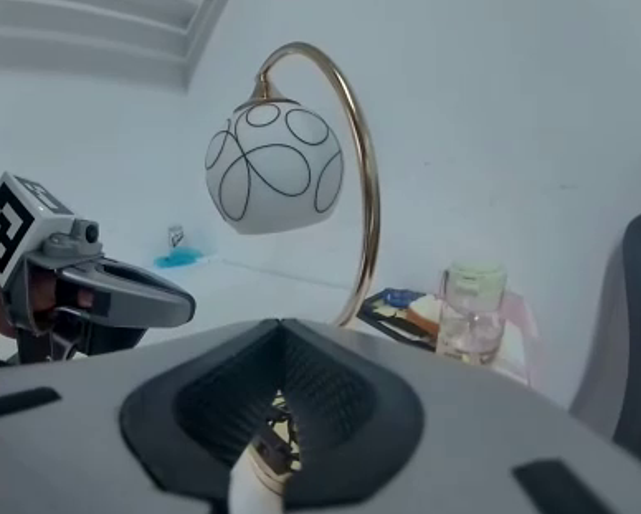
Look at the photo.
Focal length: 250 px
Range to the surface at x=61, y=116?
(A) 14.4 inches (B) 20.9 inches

(B) 20.9 inches

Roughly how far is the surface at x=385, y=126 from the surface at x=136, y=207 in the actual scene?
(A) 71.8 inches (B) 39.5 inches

(B) 39.5 inches

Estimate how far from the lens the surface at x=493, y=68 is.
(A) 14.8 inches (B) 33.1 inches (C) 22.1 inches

(A) 14.8 inches

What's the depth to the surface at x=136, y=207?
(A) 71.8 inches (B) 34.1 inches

(B) 34.1 inches

